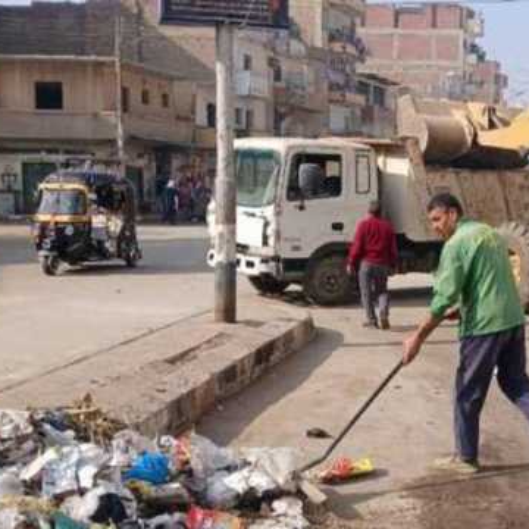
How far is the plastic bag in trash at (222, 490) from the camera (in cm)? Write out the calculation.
Endpoints: (221, 471), (221, 509)
Real span ≈ 19.5 cm
Span in pixels = 509 - 471 = 38 px
Focal length ≈ 1110 px
Distance = focal length × real span / span in pixels = 1110 × 19.5 / 38 = 569.6 cm
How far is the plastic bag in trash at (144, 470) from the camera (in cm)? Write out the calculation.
Endpoints: (123, 471), (170, 471)
Real span ≈ 23.8 cm
Span in pixels = 170 - 123 = 47 px
Distance = focal length × real span / span in pixels = 1110 × 23.8 / 47 = 562.1 cm
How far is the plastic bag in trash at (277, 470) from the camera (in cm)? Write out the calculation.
Endpoints: (242, 455), (298, 455)
Real span ≈ 30.2 cm
Span in pixels = 298 - 242 = 56 px
Distance = focal length × real span / span in pixels = 1110 × 30.2 / 56 = 598.6 cm
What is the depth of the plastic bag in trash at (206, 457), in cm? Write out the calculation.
Endpoints: (189, 466), (234, 451)
Real span ≈ 25.7 cm
Span in pixels = √((234 - 189)² + (466 - 451)²) = 47 px
Distance = focal length × real span / span in pixels = 1110 × 25.7 / 47 = 607.0 cm
